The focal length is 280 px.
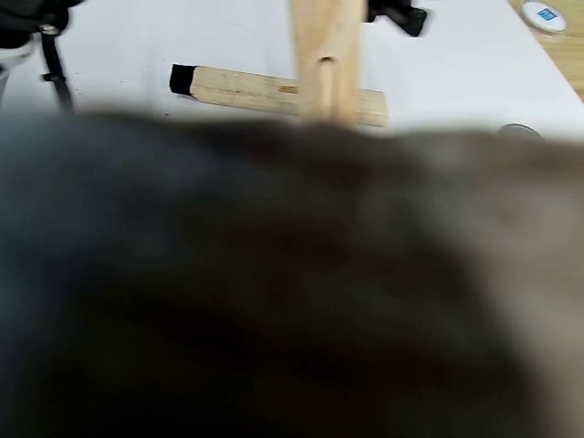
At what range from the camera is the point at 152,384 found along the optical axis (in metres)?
0.063

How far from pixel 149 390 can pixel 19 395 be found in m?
0.045

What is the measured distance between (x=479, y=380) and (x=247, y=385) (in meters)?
0.067

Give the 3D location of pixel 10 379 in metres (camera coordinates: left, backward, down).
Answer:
(0.084, -0.079, 0.044)

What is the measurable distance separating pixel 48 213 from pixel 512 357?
161 millimetres

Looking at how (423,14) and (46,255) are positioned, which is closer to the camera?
(46,255)

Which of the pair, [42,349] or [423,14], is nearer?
[42,349]

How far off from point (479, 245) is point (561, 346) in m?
0.049

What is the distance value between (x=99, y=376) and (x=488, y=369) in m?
0.103

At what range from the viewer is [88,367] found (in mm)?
64

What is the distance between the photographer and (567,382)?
8.4 cm

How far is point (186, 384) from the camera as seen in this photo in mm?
68

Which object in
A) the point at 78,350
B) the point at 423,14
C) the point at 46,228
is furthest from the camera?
the point at 423,14

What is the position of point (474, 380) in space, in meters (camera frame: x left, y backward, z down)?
(-0.051, -0.079, 0.043)

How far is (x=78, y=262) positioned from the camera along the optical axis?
0.290 ft

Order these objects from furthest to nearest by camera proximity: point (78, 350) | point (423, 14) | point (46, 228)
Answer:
point (423, 14) > point (46, 228) > point (78, 350)

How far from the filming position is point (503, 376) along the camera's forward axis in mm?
76

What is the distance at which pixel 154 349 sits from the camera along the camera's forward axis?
68 mm

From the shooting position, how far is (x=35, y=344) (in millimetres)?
69

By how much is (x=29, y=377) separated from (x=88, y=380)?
0.019 m

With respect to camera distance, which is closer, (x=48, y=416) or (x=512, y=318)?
(x=48, y=416)

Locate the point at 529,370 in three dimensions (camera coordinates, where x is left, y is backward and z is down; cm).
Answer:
(-6.3, -7.4, 3.8)

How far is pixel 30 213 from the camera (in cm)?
9.8
